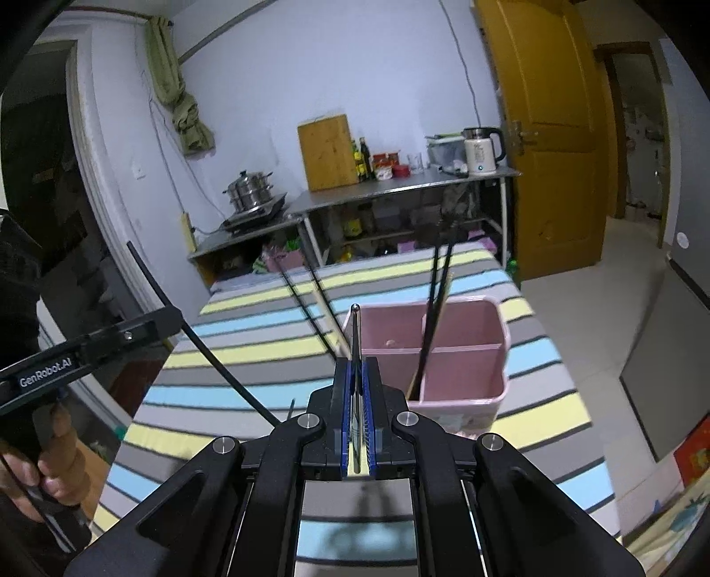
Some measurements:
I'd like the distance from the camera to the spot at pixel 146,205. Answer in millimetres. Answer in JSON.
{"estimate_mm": 1058}

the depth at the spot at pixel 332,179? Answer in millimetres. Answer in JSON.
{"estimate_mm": 1519}

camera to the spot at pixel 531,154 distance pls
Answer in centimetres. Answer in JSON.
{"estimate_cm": 106.0}

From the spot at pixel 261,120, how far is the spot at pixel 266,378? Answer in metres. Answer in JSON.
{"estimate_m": 1.623}

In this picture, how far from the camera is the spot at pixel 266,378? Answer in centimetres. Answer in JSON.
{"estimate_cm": 42.0}

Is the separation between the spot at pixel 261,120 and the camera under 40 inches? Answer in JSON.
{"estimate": false}

